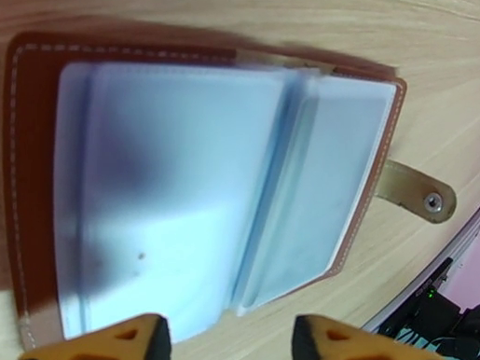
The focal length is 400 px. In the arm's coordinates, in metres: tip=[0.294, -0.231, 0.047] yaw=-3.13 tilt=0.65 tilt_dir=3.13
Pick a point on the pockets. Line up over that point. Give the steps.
Pockets: pixel (188, 219)
Going straight down, the gripper lands at: (176, 269)
Error right in the image ≈ 0.005 m
Error up in the image ≈ 0.017 m
Image right, in the arm's axes = (cos(yaw), sin(yaw)) = (cos(-3.13), sin(-3.13)) = (-1.000, -0.012)
Image up, in the arm's axes = (-sin(yaw), cos(yaw)) = (0.012, -1.000)
Move = error right × image right + error up × image up = 0.005 × (-1.000, -0.012) + 0.017 × (0.012, -1.000) = (-0.005, -0.017) m
Target = tip + move = (0.294, -0.231) + (-0.005, -0.017) = (0.289, -0.248) m
Length of the move = √((-0.005)² + (-0.017)²) = 0.018 m
Lined up before moving (within 0.02 m)? 0.018 < 0.02, so yes
